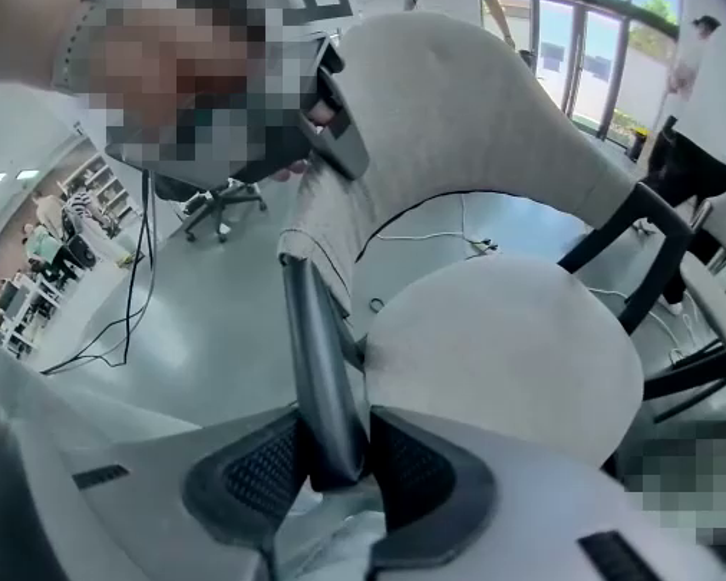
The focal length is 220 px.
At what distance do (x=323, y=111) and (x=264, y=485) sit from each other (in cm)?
21.0

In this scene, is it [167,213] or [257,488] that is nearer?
[257,488]

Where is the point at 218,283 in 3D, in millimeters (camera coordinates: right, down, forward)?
(-819, -51, 1082)

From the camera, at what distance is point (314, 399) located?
0.307 feet

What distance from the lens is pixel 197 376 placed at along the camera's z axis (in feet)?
2.583

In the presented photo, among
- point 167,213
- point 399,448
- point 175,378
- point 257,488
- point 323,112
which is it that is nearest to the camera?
point 257,488

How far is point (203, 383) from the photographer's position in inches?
30.39

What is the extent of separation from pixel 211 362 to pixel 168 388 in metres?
0.286

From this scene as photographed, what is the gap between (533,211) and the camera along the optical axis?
1139 mm

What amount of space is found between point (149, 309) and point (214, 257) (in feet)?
1.805

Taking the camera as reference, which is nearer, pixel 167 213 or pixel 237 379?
pixel 237 379

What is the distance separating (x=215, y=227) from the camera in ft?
4.394

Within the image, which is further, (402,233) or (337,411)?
(402,233)

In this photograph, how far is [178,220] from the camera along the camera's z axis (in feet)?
4.659

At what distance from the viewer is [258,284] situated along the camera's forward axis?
1.062 metres

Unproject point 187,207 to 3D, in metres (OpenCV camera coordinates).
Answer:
(-1.462, -0.733, 1.443)

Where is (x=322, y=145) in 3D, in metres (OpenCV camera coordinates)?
(-0.028, -0.107, 0.143)

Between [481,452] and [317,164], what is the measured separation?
197mm

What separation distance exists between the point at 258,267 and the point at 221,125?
1161mm

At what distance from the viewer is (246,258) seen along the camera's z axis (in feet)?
3.855

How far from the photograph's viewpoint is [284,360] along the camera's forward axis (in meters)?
0.835

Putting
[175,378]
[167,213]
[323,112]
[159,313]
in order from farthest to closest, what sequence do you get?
1. [167,213]
2. [159,313]
3. [175,378]
4. [323,112]

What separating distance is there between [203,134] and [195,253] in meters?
1.588
